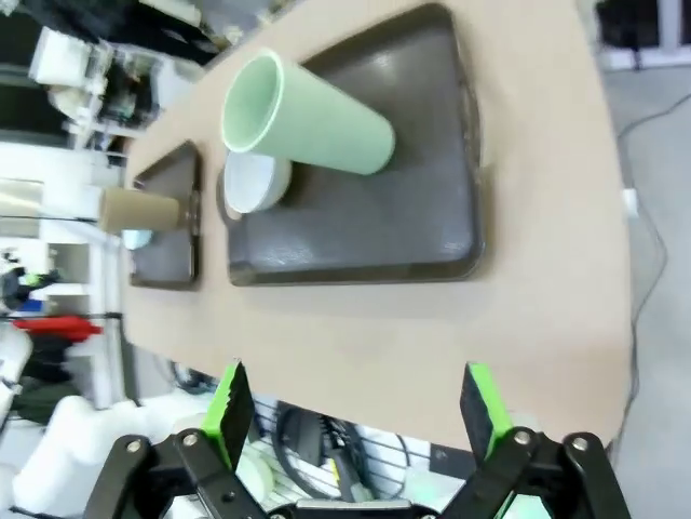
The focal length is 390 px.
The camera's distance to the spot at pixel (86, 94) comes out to two thousand six hundred fifteen millimetres.
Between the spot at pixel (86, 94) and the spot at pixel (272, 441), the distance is three thousand three hundred eighty-two millimetres.
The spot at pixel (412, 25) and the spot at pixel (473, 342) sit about three hundred thirty-five millimetres from each other.
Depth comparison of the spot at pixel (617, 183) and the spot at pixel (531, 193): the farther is the spot at pixel (531, 193).
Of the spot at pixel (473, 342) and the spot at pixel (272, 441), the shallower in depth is the spot at pixel (473, 342).
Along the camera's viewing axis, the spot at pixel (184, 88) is two thousand three hundred forty-one millimetres out.
